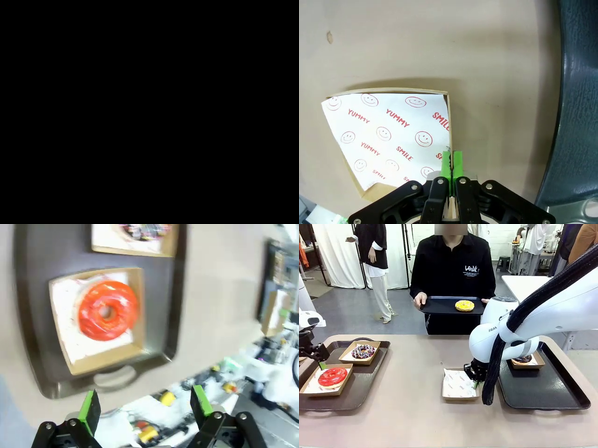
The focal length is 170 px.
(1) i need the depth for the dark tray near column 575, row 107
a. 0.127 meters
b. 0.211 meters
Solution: a
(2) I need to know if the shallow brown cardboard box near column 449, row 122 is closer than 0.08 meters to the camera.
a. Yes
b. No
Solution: b
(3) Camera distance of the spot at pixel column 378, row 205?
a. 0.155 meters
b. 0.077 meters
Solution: b
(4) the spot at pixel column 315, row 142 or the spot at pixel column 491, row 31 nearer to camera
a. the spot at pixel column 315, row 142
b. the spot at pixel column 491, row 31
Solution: b
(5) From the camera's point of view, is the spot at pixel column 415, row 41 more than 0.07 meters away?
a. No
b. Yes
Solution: b
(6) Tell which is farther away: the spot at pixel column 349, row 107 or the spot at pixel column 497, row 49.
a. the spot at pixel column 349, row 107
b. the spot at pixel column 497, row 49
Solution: a
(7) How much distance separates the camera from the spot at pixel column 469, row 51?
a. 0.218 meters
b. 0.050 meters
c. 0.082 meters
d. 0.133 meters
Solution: d
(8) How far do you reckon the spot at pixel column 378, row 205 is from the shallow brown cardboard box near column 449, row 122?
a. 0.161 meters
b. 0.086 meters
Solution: b
